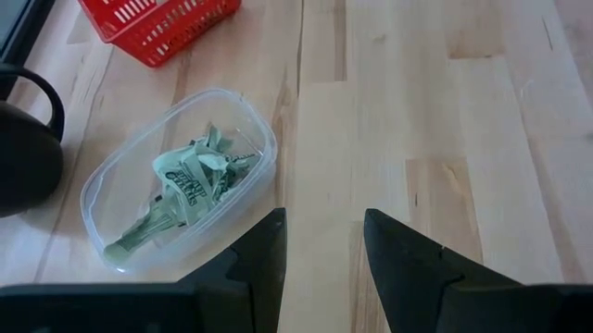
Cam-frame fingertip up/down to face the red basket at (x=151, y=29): Up.
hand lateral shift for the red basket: Left 154 millimetres.
